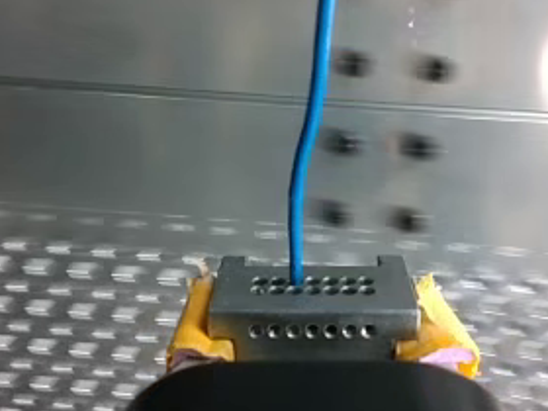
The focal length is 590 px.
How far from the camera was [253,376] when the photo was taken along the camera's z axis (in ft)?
0.268

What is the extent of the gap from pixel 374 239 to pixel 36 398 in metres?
0.179

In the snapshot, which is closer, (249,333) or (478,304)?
(249,333)

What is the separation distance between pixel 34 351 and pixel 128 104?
4.98 inches

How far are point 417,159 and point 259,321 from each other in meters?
0.137

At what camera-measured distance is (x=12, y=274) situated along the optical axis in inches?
10.57

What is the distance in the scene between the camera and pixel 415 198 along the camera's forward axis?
23.5 cm

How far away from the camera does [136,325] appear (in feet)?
0.880

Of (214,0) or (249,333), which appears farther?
(214,0)

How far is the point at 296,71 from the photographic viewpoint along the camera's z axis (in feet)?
0.744

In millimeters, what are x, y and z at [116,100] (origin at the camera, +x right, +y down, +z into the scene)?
(-63, -42, 239)

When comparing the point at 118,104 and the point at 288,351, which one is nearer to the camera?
the point at 288,351

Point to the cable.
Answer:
(312, 132)

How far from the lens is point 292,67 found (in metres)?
0.226

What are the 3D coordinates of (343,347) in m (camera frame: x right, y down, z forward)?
(0.014, 0.028, 0.114)

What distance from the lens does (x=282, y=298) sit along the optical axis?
0.116m

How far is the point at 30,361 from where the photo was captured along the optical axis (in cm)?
28.1

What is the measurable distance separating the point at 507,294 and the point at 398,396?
18.4 centimetres
